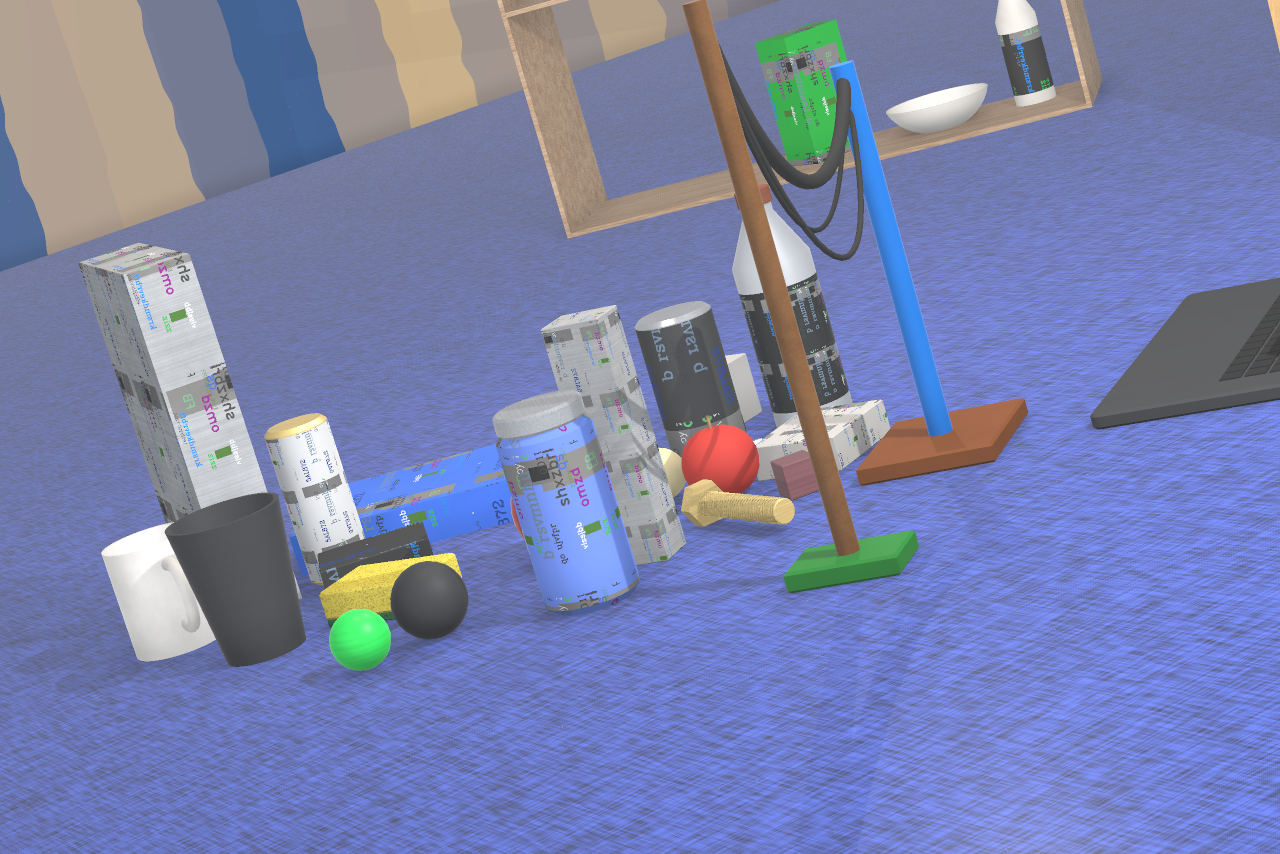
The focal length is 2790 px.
The photo places the can seen at (688, 371) at a depth of 2.31 m.
The segment joining the mug seen at (155, 596) and the can seen at (688, 371) has a length of 0.47 m.
The box seen at (172, 378) has a depth from the camera of 2.20 m.
The camera sees the spot at pixel (847, 406) at a depth of 2.24 m.
In the real scene, the box seen at (172, 378) and the spot at pixel (168, 498) are separated by 0.19 m, point to point.
In the real scene, the spot at pixel (685, 339) and the cup seen at (242, 576) are separated by 0.44 m, point to point.
